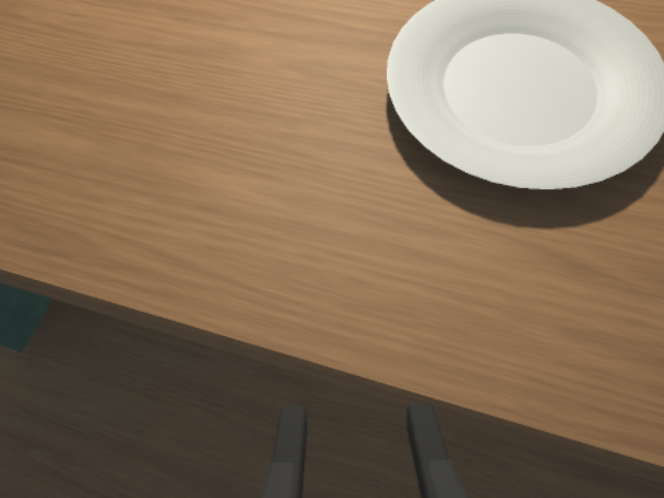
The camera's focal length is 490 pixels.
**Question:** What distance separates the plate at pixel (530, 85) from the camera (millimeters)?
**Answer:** I'd estimate 276 mm.

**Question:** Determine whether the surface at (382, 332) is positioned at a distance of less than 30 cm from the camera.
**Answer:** Yes

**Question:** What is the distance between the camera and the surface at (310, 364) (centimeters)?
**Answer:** Around 22.0 cm.

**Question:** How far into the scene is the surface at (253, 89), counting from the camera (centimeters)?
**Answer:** Its depth is about 29.1 cm.

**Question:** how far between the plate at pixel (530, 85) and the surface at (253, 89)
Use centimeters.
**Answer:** That's roughly 15.9 cm.

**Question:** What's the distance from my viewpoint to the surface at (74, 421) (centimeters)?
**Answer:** Looks like 87.9 cm.

